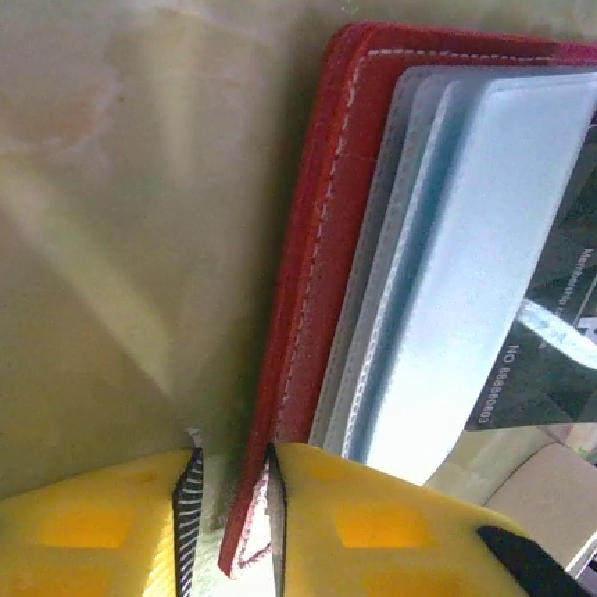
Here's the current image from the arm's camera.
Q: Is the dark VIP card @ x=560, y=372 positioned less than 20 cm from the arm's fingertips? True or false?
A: True.
